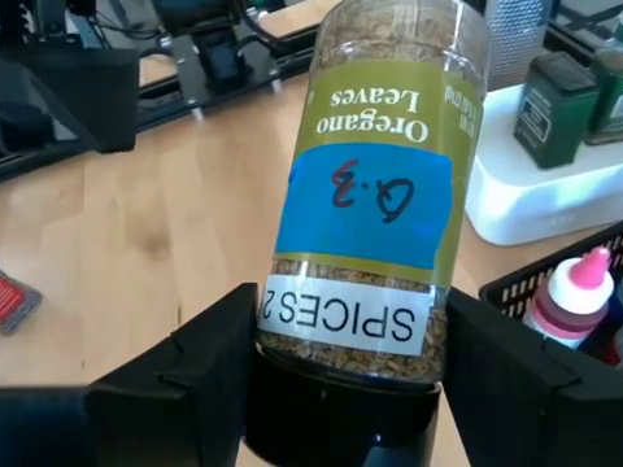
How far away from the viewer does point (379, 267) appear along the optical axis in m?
0.081

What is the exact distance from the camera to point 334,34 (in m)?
0.098

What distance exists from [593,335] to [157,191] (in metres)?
0.423

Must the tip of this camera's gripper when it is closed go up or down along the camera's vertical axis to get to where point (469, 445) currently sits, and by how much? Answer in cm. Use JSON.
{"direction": "down", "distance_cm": 2.4}

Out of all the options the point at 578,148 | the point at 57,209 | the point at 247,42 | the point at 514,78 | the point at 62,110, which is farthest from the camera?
the point at 247,42

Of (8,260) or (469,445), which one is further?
(8,260)

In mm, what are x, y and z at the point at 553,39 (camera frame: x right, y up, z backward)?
(274, 220, -474)

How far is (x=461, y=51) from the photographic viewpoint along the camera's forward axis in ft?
0.300

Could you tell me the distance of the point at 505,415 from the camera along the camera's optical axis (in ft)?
0.234

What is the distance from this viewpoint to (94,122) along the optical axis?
13.4cm

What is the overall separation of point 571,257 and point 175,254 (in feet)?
1.085

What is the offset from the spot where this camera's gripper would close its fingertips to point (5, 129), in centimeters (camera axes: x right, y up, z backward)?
(-13.9, 6.2, -6.6)

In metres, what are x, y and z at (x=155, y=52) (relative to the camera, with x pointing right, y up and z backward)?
(-0.243, 0.282, -0.647)

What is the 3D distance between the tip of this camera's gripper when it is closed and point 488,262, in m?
0.272

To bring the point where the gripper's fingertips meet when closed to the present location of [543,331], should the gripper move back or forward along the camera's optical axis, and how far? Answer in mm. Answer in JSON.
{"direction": "forward", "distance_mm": 140}

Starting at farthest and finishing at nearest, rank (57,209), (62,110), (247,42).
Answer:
(247,42), (57,209), (62,110)

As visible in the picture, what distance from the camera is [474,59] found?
9.4 centimetres

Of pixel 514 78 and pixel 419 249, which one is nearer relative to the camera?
pixel 419 249

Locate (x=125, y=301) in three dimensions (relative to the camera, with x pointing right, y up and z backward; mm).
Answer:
(-172, -63, -386)

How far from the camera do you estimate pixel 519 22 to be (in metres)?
0.383

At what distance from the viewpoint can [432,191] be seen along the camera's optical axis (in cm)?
8.6

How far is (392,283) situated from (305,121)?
0.044 metres

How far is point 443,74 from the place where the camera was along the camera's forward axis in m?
0.089

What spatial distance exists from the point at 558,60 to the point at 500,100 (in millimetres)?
56

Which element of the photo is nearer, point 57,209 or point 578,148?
point 578,148

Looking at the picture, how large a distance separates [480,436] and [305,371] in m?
0.035

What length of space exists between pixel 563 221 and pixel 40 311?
0.467 m
